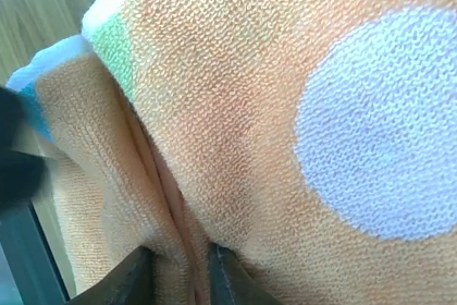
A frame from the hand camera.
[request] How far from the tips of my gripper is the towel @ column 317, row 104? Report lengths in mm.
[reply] 76 millimeters.
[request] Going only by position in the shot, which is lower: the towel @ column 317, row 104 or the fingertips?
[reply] The fingertips.
